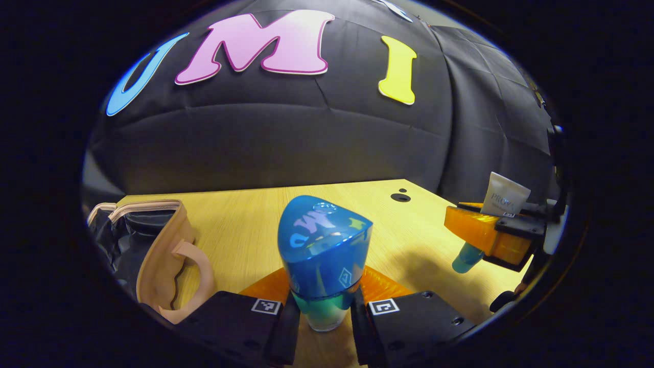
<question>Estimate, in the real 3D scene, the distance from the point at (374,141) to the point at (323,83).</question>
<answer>21.5 centimetres</answer>
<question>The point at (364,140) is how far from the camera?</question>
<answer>39.9 centimetres</answer>
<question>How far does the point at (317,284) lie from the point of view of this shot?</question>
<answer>6.5 centimetres</answer>
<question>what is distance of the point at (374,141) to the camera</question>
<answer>41.0 centimetres</answer>
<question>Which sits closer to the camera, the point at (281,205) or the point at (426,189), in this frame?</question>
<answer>the point at (281,205)</answer>
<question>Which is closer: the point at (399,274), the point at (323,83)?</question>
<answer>the point at (399,274)</answer>
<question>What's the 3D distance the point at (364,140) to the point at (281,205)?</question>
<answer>27.3 centimetres</answer>
